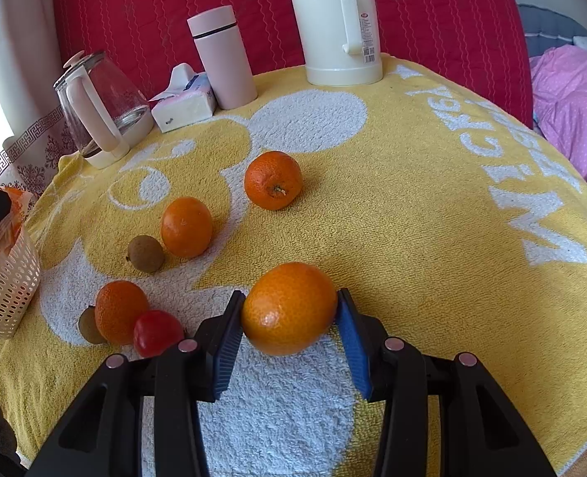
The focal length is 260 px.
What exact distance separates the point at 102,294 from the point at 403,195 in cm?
20.5

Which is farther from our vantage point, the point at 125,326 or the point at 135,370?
the point at 125,326

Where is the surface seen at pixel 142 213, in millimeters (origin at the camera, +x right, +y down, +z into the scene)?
(-147, -23, 215)

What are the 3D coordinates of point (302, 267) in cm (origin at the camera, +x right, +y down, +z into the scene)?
(0.4, 1.2, 10.9)

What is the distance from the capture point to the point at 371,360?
0.070 m

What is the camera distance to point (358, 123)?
9.17 inches

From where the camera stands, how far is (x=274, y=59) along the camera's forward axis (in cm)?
59.0

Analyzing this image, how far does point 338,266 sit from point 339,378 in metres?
0.062

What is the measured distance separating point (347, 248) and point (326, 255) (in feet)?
0.044

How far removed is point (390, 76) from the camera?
32.4 centimetres

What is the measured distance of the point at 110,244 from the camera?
0.197 metres

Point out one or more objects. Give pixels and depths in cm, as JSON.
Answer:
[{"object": "red tomato", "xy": [156, 333], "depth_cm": 11.2}, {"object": "yellow towel", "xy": [437, 215], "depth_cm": 14.7}, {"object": "brown kiwi", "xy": [147, 253], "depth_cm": 15.5}]

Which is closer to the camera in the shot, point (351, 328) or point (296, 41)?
point (351, 328)

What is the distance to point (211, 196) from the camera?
20.6 cm

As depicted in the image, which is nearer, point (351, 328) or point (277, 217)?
point (351, 328)

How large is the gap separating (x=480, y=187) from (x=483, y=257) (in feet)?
0.219

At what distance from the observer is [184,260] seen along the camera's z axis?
167mm

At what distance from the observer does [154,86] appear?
0.602 metres
